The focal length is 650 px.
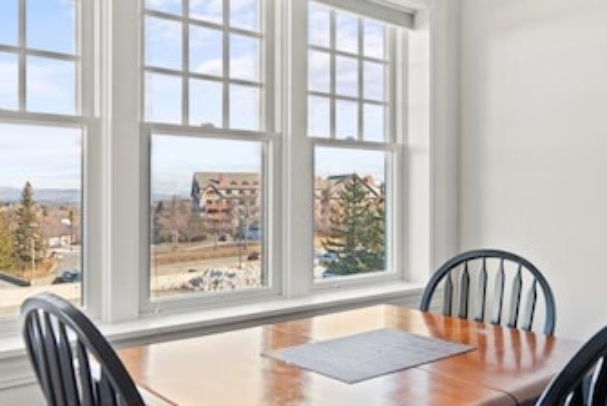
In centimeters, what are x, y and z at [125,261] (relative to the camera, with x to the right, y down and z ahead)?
(-61, 21, 231)

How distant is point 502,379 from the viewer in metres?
1.52

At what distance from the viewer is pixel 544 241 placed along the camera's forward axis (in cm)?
299

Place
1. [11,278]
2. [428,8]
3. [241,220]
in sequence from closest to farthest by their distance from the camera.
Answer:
[11,278] < [241,220] < [428,8]

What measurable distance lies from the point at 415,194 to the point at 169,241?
1373mm

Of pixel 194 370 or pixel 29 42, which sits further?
pixel 29 42

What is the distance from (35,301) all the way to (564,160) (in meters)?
2.39

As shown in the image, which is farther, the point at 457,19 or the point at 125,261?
the point at 457,19

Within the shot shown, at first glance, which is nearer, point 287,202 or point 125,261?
point 125,261

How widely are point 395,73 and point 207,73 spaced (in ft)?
3.79

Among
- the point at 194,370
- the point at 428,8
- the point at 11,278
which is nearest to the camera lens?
the point at 194,370

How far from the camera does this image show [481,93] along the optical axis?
10.8 feet

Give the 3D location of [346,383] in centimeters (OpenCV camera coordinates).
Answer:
(10, 42, 150)

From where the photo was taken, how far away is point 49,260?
2234 mm

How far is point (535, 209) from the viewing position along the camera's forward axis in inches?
119

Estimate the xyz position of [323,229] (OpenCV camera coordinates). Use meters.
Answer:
(0.10, 0.12, 3.04)

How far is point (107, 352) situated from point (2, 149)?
4.06ft

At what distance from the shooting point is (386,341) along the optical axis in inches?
75.0

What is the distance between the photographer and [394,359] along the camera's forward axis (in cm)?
170

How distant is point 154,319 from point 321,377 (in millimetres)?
992

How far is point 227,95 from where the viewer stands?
106 inches

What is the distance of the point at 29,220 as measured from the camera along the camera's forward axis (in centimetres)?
219

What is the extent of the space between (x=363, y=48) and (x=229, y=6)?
0.81 meters
